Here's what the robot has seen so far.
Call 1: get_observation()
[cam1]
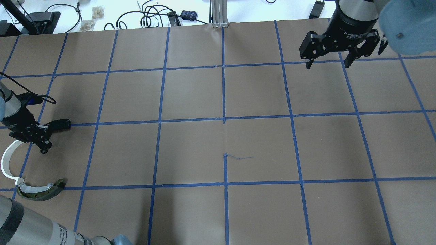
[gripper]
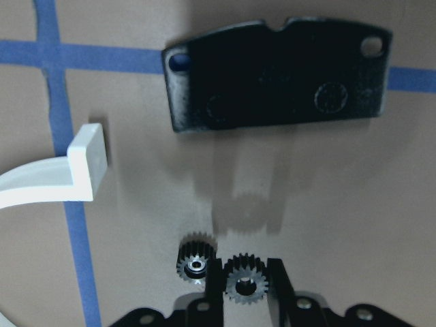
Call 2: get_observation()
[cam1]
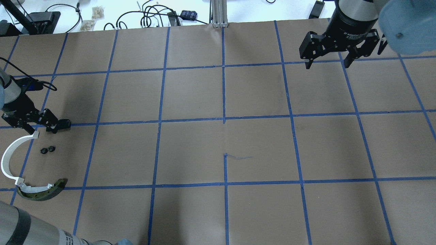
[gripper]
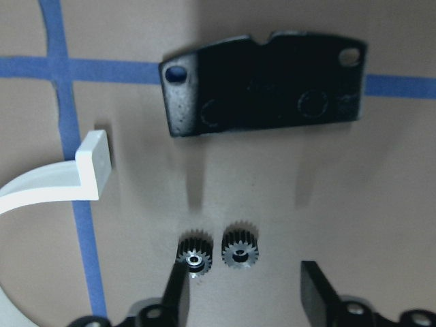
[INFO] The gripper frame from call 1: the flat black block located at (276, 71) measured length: 8.9 cm
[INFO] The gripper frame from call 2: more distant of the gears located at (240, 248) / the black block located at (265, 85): the gears
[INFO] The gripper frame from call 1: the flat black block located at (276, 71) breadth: 3.7 cm
